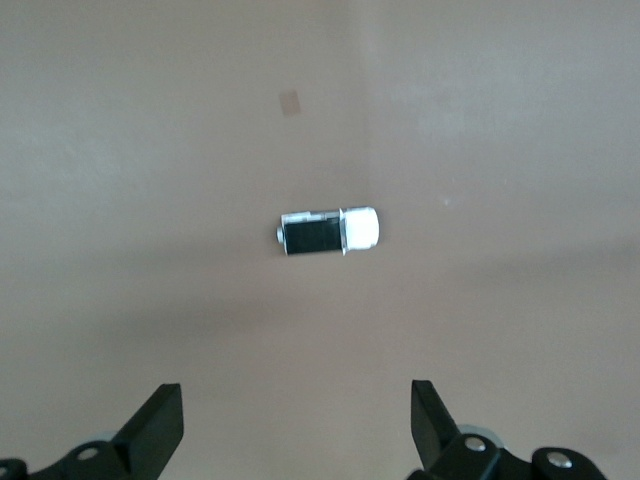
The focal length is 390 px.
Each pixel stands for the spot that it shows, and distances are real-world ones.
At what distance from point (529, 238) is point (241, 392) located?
0.474 meters

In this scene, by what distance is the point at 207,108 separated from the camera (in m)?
0.500

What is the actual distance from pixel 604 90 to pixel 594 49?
0.175 feet

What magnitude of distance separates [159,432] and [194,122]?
449mm

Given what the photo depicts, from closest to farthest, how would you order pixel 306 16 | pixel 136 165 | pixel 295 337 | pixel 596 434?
pixel 306 16 < pixel 136 165 < pixel 295 337 < pixel 596 434

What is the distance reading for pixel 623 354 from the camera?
576mm

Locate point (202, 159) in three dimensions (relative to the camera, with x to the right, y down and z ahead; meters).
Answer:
(-0.160, -0.113, 0.513)

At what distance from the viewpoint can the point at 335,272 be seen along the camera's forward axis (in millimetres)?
547

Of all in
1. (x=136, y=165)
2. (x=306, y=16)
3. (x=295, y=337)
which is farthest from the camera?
(x=295, y=337)

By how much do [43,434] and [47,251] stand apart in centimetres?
29.0

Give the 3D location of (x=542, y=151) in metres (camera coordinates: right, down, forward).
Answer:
(0.294, -0.125, 0.516)

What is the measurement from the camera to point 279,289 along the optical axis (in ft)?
1.805

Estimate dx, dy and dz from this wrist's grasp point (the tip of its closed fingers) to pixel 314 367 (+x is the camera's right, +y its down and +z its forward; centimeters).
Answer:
(-0.2, 12.0, 41.0)

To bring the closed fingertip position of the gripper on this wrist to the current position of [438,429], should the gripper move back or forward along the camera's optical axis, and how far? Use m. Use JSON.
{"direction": "back", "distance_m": 0.051}

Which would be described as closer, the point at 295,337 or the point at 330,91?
the point at 330,91

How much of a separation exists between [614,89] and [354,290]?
1.418 ft

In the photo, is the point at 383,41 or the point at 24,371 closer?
the point at 383,41

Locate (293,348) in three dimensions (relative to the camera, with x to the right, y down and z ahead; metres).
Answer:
(-0.043, 0.153, 0.568)

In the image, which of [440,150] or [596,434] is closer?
[440,150]

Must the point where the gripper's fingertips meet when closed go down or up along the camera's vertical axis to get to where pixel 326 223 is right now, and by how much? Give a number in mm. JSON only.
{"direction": "up", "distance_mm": 88}

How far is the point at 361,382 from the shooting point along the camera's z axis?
1.904 feet

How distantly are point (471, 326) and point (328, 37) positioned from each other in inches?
17.39

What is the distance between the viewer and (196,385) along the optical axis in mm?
578

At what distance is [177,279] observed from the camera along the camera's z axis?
0.545 m

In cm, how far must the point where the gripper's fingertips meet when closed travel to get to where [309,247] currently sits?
33.1

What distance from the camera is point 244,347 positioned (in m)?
0.567

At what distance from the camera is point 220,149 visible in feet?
1.676
